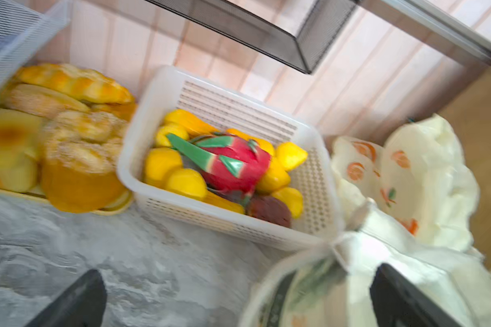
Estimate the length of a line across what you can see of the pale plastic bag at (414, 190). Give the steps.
Physical size: about 20.6 cm
Opposite edges: (342, 207), (474, 177)
Size in pixels = sqrt((474 - 342)^2 + (207 - 177)^2) = 135 px
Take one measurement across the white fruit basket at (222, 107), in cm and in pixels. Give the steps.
Physical size: about 34.9 cm
Opposite edges: (129, 127), (339, 207)
Size in pixels = sqrt((339 - 129)^2 + (207 - 127)^2) = 225 px
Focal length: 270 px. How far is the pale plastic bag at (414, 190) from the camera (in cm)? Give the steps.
Distance from the camera = focal length * physical size / size in pixels = 270 * 20.6 / 135 = 41.2 cm
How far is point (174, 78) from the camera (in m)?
0.510
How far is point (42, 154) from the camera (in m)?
0.333
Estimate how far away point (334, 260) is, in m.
0.242
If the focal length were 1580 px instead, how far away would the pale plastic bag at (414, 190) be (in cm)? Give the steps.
Distance from the camera = focal length * physical size / size in pixels = 1580 * 20.6 / 135 = 241.1 cm
